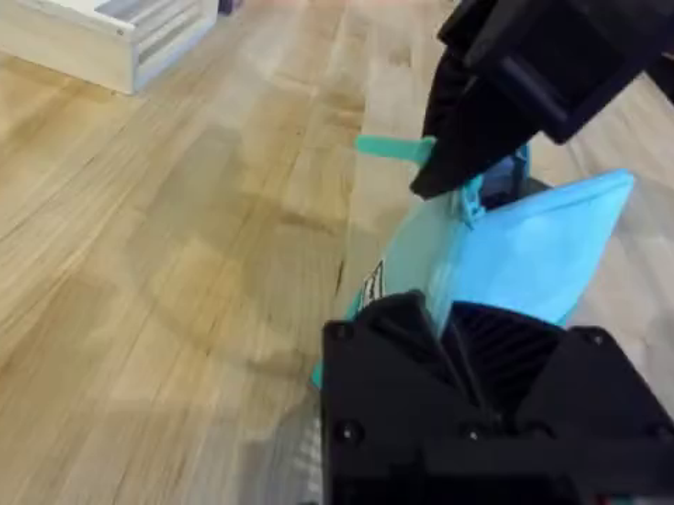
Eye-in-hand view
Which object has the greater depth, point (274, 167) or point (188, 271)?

I'd go with point (274, 167).

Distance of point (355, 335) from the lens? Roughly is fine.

5 inches, roughly.

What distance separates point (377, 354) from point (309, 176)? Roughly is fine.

Close to 10 inches.

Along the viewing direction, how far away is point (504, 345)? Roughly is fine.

Depth: 6 inches.

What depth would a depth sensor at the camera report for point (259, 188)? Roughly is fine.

Estimated at 14 inches.

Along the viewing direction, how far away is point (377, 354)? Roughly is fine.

Close to 5 inches.

